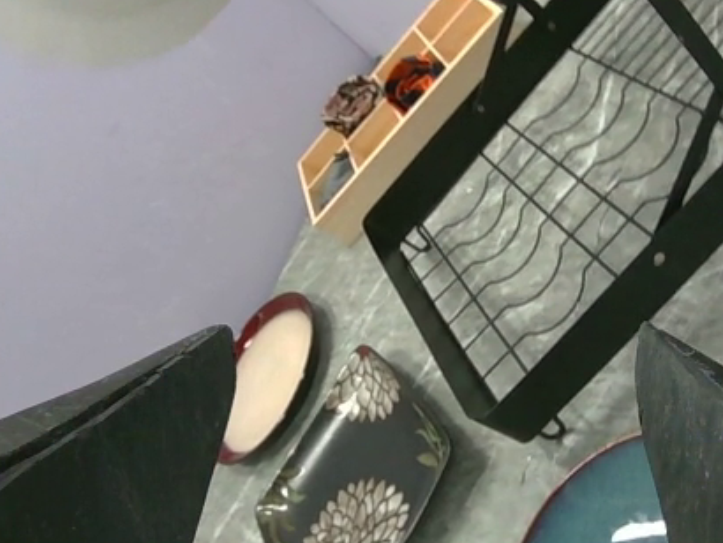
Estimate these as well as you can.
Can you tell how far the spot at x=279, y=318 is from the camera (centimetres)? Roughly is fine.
About 85 centimetres.
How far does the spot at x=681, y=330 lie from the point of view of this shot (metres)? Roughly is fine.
About 0.42 metres.
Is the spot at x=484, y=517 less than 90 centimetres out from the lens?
Yep.
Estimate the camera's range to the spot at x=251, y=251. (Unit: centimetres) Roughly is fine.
About 96 centimetres.
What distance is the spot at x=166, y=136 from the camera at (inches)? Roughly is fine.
About 36 inches.
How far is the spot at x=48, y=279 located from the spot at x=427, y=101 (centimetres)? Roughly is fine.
About 47 centimetres.
